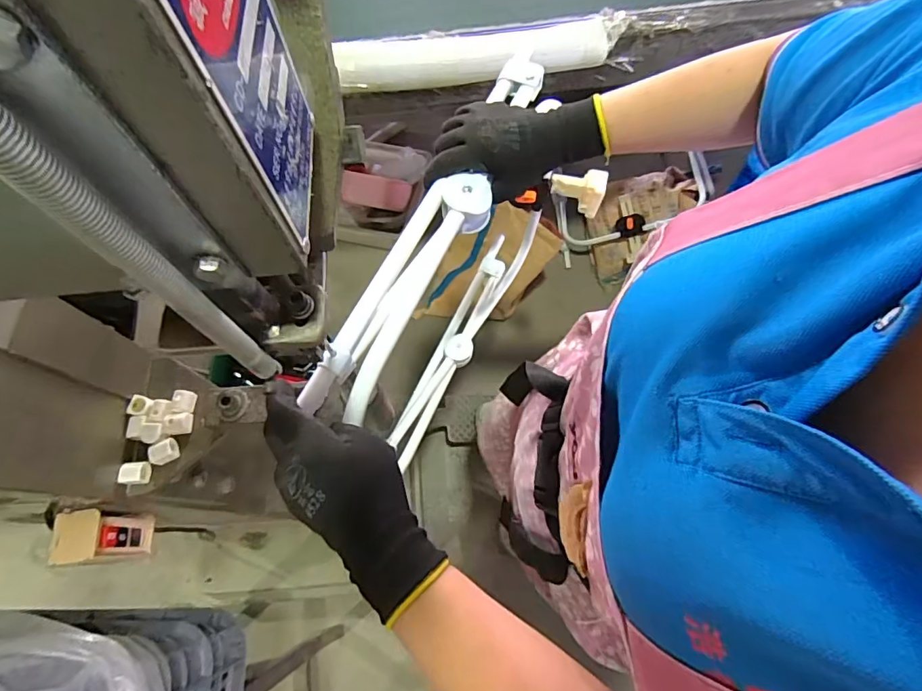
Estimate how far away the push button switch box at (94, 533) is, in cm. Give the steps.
Opposite edges: (50, 537), (155, 531)
Real size: about 11.5 cm
Size in pixels = sqrt((155 - 50)^2 + (537 - 531)^2) = 105 px
Focal length: about 490 px
Distance from the camera = focal length * real size / size in pixels = 490 * 11.5 / 105 = 53.7 cm
